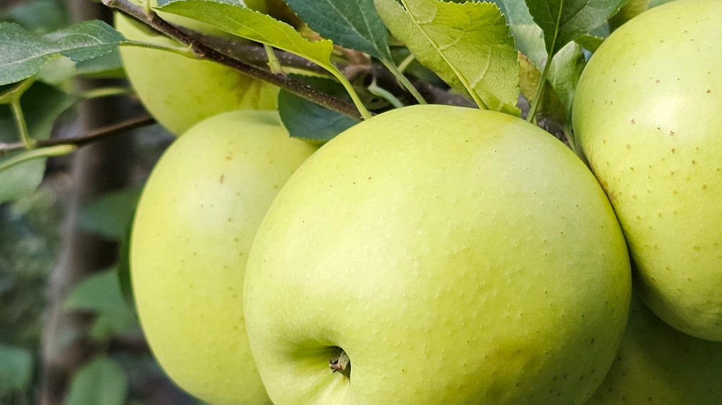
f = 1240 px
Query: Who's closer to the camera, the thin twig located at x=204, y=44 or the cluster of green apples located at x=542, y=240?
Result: the cluster of green apples
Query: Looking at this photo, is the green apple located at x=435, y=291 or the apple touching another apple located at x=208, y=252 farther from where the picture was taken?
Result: the apple touching another apple
